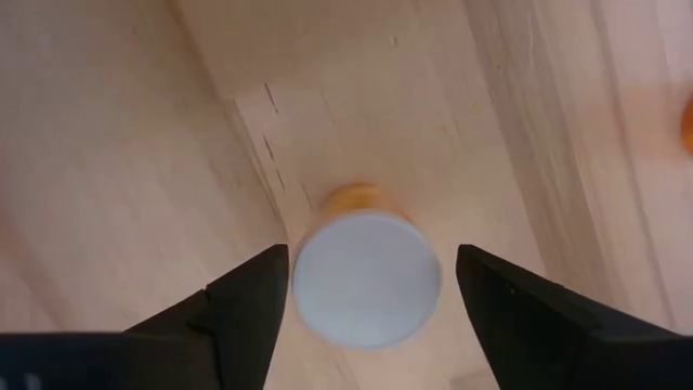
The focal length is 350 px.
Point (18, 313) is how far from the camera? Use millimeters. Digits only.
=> 189
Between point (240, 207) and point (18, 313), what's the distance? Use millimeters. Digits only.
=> 139
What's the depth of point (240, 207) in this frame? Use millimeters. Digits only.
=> 173
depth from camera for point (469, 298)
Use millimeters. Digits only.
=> 98
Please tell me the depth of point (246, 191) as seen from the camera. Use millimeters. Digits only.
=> 171
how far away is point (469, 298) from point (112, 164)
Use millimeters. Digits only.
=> 170
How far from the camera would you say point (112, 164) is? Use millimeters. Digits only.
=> 169
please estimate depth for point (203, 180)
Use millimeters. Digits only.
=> 170
